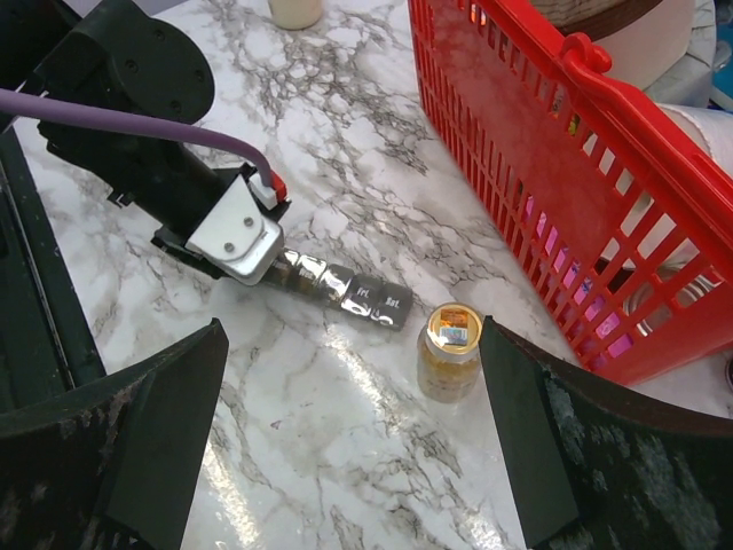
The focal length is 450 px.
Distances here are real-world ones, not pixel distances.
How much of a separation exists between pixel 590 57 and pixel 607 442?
0.196 m

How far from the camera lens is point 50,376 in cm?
41.5

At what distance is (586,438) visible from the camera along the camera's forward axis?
0.078m

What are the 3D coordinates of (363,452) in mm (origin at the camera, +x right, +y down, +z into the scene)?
(-5, 139, 358)

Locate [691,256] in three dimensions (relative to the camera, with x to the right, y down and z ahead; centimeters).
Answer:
(15.2, -1.0, 21.0)

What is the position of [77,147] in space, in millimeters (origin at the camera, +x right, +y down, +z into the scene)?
(-183, -82, 279)

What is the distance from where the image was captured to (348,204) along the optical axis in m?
0.488

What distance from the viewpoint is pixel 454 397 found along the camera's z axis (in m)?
0.356

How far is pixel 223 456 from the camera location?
0.365 m

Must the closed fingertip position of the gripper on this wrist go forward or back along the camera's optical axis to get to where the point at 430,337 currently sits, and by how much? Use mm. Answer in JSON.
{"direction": "forward", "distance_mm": 155}

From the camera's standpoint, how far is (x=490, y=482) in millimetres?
339

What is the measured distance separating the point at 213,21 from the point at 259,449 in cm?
65.3

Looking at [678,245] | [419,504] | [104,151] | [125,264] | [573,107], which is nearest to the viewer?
[678,245]

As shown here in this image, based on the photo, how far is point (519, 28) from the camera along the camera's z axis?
0.793 feet

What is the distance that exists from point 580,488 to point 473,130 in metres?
0.365

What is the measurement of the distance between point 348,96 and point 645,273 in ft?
1.468

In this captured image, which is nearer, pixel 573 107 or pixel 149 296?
pixel 573 107

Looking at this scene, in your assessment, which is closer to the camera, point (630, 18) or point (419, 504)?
point (630, 18)

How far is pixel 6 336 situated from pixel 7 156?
0.906 ft

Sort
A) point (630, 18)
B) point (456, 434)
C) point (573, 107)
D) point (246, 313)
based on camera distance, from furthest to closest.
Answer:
point (246, 313) > point (456, 434) > point (630, 18) > point (573, 107)

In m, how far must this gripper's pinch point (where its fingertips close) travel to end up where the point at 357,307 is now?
0.256

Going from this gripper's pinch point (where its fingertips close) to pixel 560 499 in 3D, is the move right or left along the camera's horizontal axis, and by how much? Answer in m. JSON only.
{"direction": "right", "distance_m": 0.044}

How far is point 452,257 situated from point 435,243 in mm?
23

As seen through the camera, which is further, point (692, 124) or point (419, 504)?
point (419, 504)

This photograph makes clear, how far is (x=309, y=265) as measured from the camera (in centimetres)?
42.8

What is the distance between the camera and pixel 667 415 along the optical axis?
0.074 m

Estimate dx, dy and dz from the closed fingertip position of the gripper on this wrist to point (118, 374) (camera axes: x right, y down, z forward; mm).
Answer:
(-52, 3, -45)
